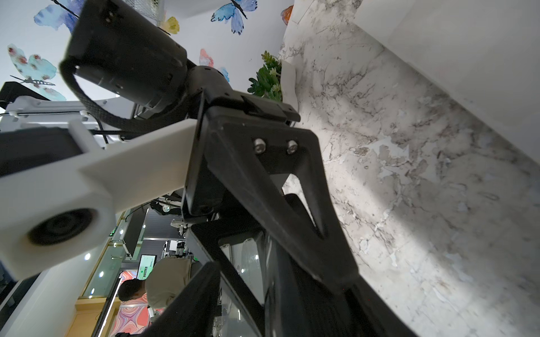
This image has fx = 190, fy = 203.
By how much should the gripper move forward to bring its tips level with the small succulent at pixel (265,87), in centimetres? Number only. 33.2
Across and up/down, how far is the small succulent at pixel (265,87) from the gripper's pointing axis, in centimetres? 1.5 left, then 5.4 up
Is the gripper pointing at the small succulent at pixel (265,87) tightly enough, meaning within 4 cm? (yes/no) No.
